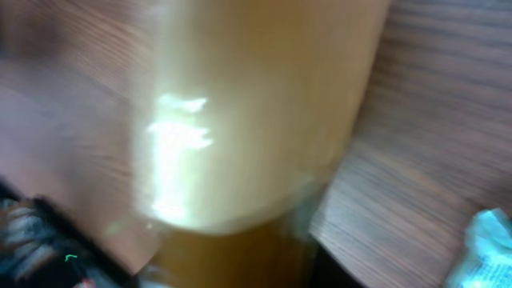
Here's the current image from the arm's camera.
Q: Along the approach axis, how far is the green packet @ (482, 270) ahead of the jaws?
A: 0.026 metres
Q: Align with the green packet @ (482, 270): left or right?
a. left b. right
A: b
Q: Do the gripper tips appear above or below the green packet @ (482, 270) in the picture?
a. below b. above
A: b
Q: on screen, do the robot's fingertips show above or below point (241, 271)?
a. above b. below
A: a
